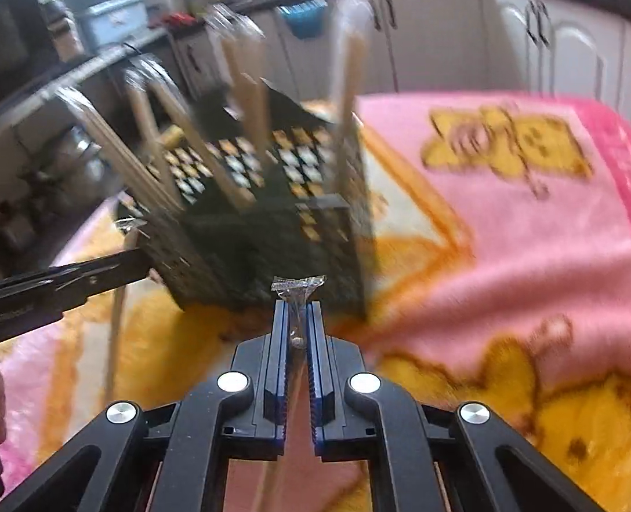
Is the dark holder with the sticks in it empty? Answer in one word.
No
Can you tell me whether pixel (506, 207) or the pink cartoon blanket at (560, 262) is closer to the camera?
the pink cartoon blanket at (560, 262)
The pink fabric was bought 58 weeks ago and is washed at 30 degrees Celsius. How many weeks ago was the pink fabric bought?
The pink fabric was bought 58 weeks ago.
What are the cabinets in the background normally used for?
Storing household items
How far into the scene is pixel (584, 284), counting from the camera?
around 21.2 cm
Check whether the distance from the camera to pixel (464, 359) is below 10 cm.
no
Quick check: how far is pixel (464, 359) from the pink cartoon blanket at (560, 262)?
around 11.2 cm
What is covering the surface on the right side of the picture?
It is a pink blanket with yellow cartoon animals on it.
